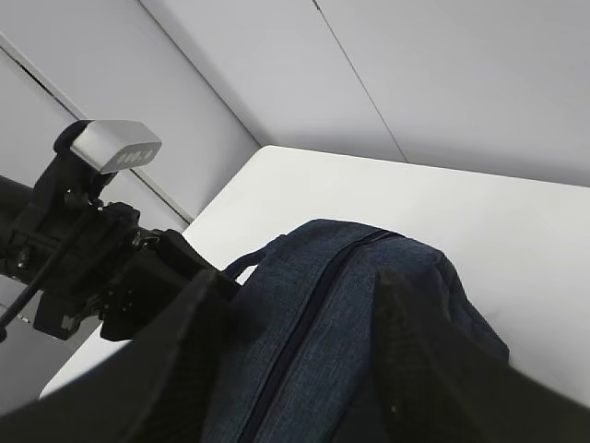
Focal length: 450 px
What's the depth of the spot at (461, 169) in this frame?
Around 63.7 centimetres.
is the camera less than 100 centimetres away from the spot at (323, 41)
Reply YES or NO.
YES.
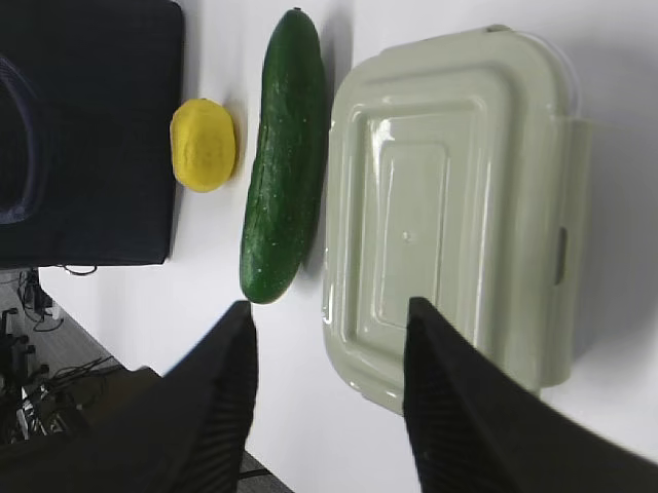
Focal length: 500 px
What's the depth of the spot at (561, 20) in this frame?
Around 20.0 centimetres.
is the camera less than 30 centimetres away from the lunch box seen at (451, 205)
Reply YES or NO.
YES.
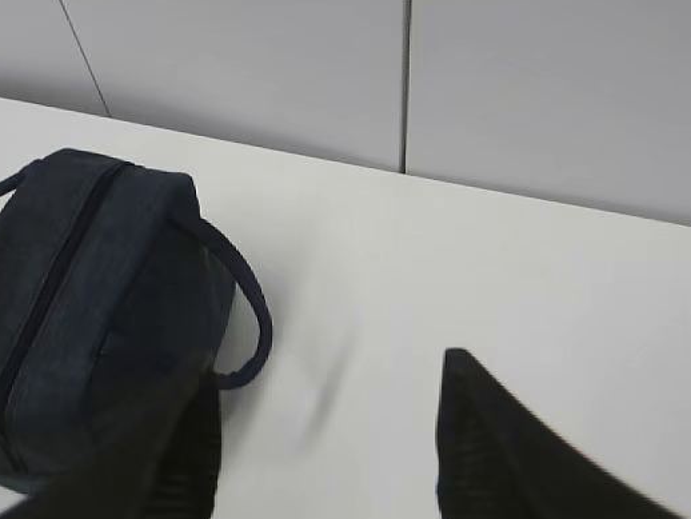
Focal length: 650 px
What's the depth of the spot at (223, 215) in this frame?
Around 69.9 centimetres.
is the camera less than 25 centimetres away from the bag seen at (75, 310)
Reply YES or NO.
NO.
